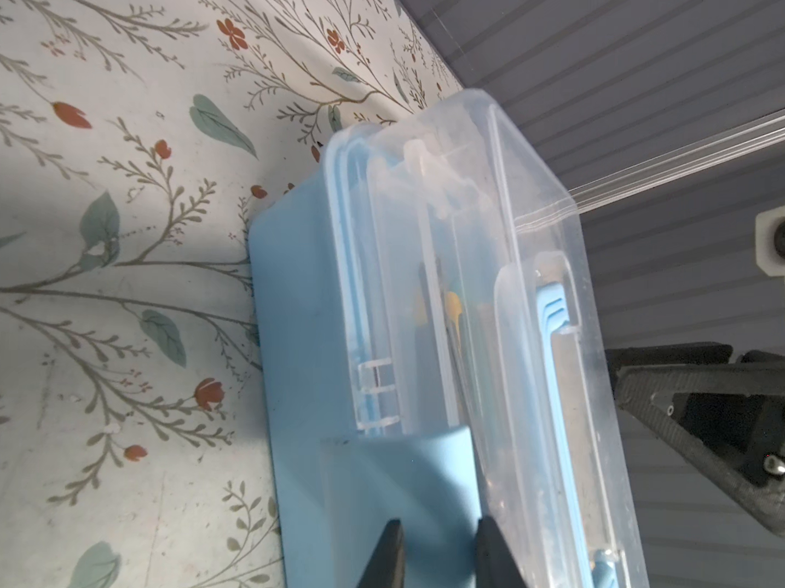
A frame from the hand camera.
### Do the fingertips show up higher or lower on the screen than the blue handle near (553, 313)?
The fingertips are lower in the image.

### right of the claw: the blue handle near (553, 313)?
Yes

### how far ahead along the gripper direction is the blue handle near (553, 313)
2.9 in more.

